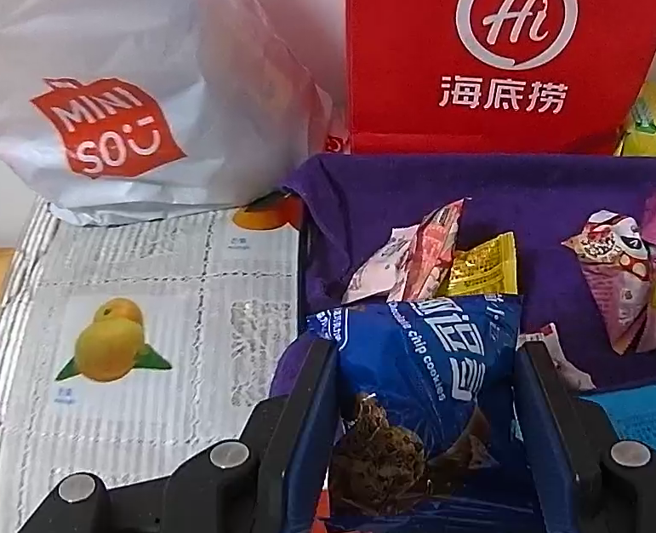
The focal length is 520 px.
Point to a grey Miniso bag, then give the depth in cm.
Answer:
[97, 55], 26.3 cm

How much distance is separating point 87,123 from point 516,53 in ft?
0.987

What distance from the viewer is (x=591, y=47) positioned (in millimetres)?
308

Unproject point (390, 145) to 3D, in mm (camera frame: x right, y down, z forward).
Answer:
(47, -93, 393)

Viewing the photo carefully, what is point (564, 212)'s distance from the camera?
0.389 meters

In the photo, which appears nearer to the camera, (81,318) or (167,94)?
(167,94)

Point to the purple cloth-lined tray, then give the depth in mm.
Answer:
(505, 183), 398 mm

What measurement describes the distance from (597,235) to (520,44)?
0.140 m

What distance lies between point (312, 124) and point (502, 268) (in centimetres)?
19.7

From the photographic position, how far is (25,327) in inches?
13.86

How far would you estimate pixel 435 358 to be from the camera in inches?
4.36

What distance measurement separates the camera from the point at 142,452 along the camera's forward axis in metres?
0.296

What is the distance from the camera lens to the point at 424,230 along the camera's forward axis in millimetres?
312

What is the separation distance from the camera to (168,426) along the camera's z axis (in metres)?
0.306

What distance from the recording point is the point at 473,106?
0.360m

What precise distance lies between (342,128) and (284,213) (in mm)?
106

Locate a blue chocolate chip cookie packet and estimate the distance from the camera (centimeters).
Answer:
[420,398], 10.9 centimeters

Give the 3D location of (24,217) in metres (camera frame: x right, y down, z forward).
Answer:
(-0.412, -0.054, 0.615)

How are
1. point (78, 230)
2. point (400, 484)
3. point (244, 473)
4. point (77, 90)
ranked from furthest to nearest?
point (78, 230), point (77, 90), point (400, 484), point (244, 473)

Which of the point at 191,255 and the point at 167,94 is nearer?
the point at 167,94
